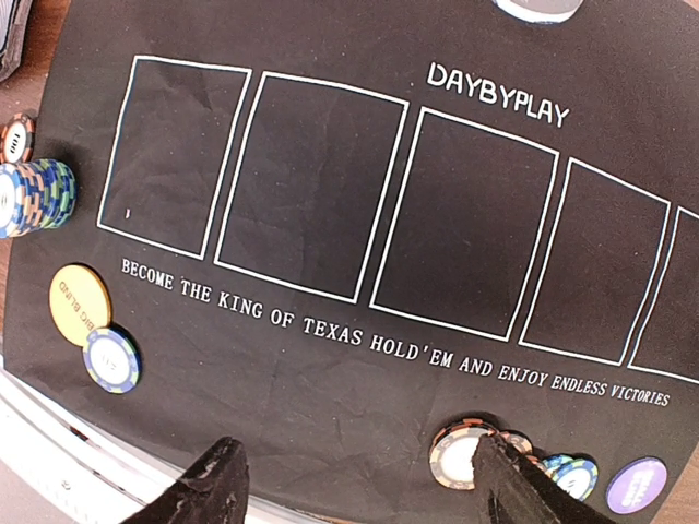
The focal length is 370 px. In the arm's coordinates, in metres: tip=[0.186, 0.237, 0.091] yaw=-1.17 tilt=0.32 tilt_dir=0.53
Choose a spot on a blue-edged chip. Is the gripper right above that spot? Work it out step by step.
Blue-edged chip: at (110, 355)
Where the gripper would land: (366, 359)
Error right in the image ≈ -0.142 m
Error up in the image ≈ -0.004 m
Image right, in the arm's axes = (cos(yaw), sin(yaw)) = (cos(-1.17), sin(-1.17)) = (0.390, -0.921)
Image up, in the arm's axes = (-sin(yaw), cos(yaw)) = (0.921, 0.390)
Move = error right · image right + error up · image up = -0.142 · (0.390, -0.921) + (-0.004) · (0.921, 0.390) = (-0.059, 0.129) m
Target = tip + move = (0.186, 0.237) + (-0.059, 0.129) = (0.127, 0.366) m
Distance to move = √((-0.059)² + 0.129²) = 0.142 m
Lined up (within 0.02 m)? 0.142 ≥ 0.02, so no
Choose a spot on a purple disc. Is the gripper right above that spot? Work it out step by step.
Purple disc: at (637, 485)
Where the gripper would land: (366, 359)
Error right in the image ≈ 0.183 m
Error up in the image ≈ -0.107 m
Image right, in the arm's axes = (cos(yaw), sin(yaw)) = (cos(-1.17), sin(-1.17)) = (0.390, -0.921)
Image up, in the arm's axes = (-sin(yaw), cos(yaw)) = (0.921, 0.390)
Move = error right · image right + error up · image up = 0.183 · (0.390, -0.921) + (-0.107) · (0.921, 0.390) = (-0.027, -0.210) m
Target = tip + move = (0.186, 0.237) + (-0.027, -0.210) = (0.159, 0.027) m
Distance to move = √((-0.027)² + (-0.210)²) = 0.212 m
Lined up (within 0.02 m)? 0.212 ≥ 0.02, so no
